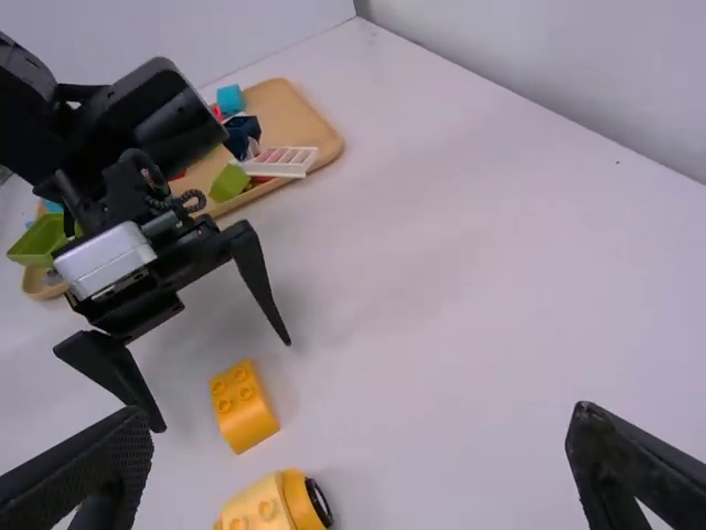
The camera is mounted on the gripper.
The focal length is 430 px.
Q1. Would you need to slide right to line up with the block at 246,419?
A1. No

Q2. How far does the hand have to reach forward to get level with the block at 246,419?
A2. Close to 13.5 cm.

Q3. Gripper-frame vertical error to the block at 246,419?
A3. It's 13.2 cm down.

